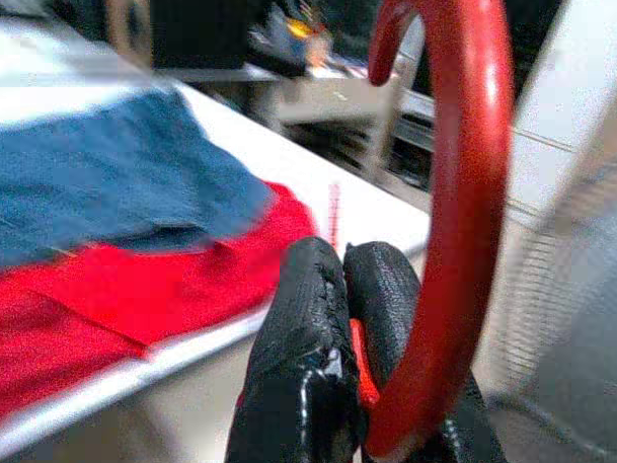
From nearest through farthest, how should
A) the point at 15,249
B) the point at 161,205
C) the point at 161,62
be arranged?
the point at 15,249, the point at 161,205, the point at 161,62

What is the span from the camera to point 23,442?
0.198 meters

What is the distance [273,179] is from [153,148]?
15.8 centimetres

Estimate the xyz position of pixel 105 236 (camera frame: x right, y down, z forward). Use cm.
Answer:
(-15.6, 0.4, 31.1)

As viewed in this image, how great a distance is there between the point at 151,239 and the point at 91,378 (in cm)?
12.5

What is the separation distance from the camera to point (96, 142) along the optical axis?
0.369 metres

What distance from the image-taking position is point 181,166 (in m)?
0.391

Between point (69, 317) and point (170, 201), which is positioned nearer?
point (69, 317)

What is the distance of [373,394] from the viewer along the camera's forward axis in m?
0.060

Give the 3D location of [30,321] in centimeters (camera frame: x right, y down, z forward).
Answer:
(-17.0, 5.5, 24.6)

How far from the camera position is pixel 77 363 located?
0.753 ft

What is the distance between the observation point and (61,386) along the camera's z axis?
0.732 feet

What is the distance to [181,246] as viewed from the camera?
0.334m

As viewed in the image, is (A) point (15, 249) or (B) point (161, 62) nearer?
(A) point (15, 249)

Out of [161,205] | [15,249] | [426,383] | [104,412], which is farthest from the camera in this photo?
[161,205]

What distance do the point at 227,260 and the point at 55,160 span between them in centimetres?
17.4

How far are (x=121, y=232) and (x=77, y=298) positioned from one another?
70 mm

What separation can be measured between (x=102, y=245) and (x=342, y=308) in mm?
292

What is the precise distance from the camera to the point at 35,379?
0.716 feet

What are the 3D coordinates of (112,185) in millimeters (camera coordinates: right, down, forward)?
(-167, -39, 344)

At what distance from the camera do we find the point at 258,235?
357mm

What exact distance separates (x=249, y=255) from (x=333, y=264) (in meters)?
0.255
